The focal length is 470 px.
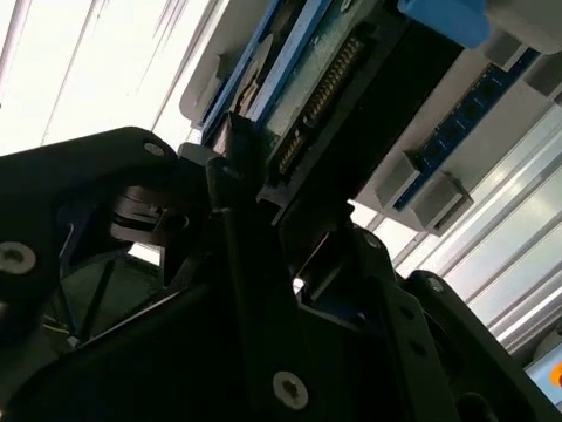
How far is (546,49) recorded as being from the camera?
0.484 ft

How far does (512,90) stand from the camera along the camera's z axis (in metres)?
0.30

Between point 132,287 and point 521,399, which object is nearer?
point 521,399

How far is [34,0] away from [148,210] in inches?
8.97

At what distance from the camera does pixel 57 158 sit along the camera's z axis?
0.289 feet

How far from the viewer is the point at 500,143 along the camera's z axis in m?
0.32

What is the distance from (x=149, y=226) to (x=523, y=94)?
0.920 ft

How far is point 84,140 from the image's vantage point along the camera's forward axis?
0.319 ft

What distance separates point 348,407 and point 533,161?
1.047ft

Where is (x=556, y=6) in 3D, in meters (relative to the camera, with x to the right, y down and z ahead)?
(0.080, -0.059, 0.138)

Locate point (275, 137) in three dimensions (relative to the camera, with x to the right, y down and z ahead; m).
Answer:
(-0.002, -0.020, 0.128)

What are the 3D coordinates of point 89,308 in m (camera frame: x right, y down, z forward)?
(-0.550, 0.282, 1.306)

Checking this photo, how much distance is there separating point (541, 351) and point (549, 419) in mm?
388

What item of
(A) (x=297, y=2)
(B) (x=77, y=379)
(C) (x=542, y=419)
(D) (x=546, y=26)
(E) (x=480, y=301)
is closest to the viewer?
(B) (x=77, y=379)

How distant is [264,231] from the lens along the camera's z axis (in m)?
0.10

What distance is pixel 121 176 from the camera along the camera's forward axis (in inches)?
3.74

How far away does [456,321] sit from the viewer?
0.369 ft

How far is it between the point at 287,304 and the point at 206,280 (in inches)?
0.69

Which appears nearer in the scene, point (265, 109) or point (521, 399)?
point (521, 399)

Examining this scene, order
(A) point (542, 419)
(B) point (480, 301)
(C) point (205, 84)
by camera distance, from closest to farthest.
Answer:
(A) point (542, 419), (C) point (205, 84), (B) point (480, 301)

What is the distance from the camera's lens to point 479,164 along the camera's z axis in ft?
1.09

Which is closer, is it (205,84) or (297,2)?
(297,2)

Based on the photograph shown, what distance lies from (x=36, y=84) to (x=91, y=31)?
5.4cm
